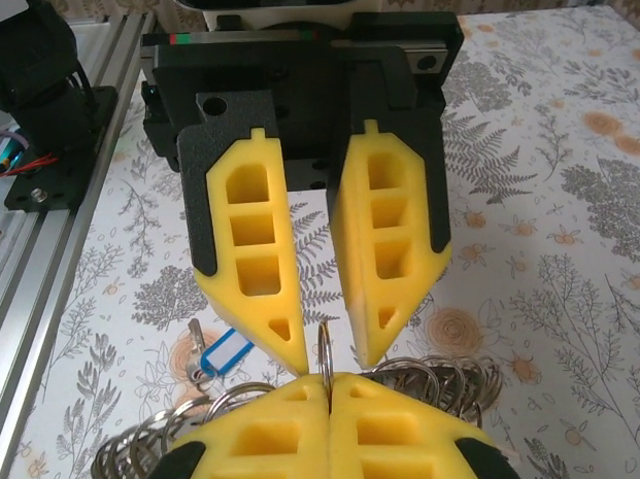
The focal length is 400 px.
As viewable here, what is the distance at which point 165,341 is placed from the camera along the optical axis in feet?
1.011

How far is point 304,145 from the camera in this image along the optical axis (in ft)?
0.466

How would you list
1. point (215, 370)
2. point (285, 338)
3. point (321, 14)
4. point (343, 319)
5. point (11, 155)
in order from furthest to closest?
point (11, 155), point (343, 319), point (215, 370), point (321, 14), point (285, 338)

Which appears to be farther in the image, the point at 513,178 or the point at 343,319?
the point at 513,178

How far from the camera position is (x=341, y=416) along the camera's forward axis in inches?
2.76

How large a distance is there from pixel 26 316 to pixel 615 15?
2.743 ft

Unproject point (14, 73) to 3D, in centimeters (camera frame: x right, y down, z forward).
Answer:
(-25.8, -14.0, 33.9)

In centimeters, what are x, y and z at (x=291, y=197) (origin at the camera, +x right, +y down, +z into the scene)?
(-2.8, -4.1, 39.5)

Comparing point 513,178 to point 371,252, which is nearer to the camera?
point 371,252

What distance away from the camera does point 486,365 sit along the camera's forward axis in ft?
0.947

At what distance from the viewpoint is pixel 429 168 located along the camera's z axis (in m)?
0.111

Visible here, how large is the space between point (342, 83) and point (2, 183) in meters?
0.452

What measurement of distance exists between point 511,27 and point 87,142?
23.34 inches

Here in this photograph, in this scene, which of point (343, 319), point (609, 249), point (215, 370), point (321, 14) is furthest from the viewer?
point (609, 249)

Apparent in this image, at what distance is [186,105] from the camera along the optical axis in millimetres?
118

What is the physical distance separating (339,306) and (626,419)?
0.685 ft

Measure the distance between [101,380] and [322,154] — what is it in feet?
0.834

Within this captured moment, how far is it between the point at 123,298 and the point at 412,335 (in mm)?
236

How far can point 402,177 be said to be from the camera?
11.2cm

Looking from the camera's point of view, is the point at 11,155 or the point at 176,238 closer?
the point at 176,238

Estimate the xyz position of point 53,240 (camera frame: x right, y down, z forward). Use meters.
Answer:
(-0.248, 0.001, 0.373)

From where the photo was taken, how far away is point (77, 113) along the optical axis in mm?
410

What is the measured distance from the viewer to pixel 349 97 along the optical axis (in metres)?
0.113
